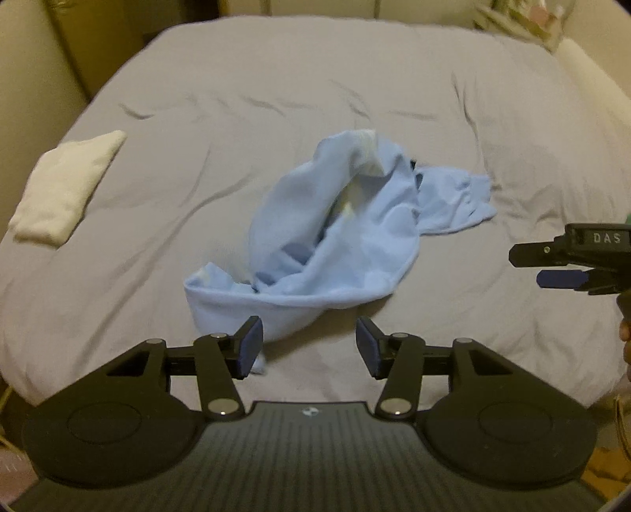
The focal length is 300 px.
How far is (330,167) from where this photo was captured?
0.348 meters

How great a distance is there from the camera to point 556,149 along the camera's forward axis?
532 mm

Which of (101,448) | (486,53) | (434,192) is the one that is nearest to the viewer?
(101,448)

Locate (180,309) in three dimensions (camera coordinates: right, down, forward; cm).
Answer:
(-19.6, 7.6, 40.0)

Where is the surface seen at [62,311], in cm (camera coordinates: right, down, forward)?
(-43.9, 9.3, 37.0)

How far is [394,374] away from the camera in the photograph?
0.254 ft

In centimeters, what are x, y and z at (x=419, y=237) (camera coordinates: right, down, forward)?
(17.0, -3.3, 46.3)

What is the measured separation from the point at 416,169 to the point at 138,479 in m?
0.587

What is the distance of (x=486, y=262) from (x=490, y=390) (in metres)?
0.459

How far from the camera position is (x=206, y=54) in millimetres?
745

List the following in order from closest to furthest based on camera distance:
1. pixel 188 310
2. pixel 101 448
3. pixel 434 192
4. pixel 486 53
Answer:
pixel 101 448
pixel 188 310
pixel 434 192
pixel 486 53

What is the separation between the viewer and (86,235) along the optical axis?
1.465ft

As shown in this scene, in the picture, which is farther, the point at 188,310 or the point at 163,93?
the point at 163,93

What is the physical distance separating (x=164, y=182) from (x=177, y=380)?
1.191 feet

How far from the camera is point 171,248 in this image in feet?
1.459

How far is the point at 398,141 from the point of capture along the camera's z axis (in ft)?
1.866

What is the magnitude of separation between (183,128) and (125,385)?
0.654 m

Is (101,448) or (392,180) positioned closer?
(101,448)

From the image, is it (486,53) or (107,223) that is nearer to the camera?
(107,223)

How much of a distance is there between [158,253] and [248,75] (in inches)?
21.32

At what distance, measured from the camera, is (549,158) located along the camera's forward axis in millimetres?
524

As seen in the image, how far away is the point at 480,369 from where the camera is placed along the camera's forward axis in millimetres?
79

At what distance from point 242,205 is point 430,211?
324 mm
